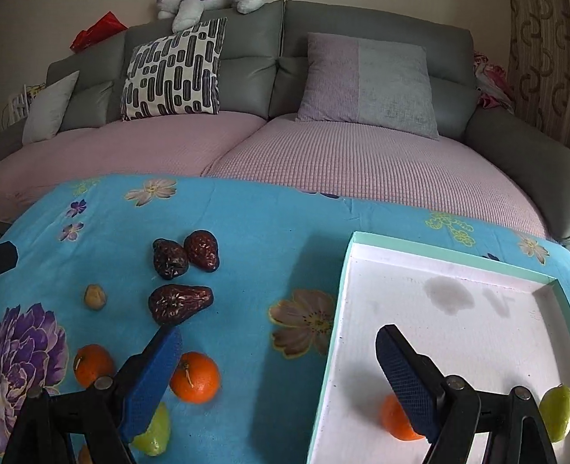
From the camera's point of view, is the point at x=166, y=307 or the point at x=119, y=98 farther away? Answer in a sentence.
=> Comparing how far the point at x=119, y=98 and the point at x=166, y=307 are from the camera, the farther is the point at x=119, y=98.
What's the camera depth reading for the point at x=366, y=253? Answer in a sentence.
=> The z-distance from the camera to the point at x=366, y=253 is 25.7cm.
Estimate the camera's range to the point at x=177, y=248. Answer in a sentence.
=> The depth of the point at x=177, y=248 is 23.2cm.
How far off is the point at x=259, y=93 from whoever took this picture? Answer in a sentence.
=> In camera coordinates, the point at x=259, y=93 has a depth of 86.2cm.
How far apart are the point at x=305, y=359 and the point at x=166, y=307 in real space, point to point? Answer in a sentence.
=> Measured in 3D, the distance from the point at x=305, y=359 to the point at x=166, y=307 is 11.3cm.
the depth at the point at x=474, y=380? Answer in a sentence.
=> The distance between the lens and the point at x=474, y=380 is 15.1cm.
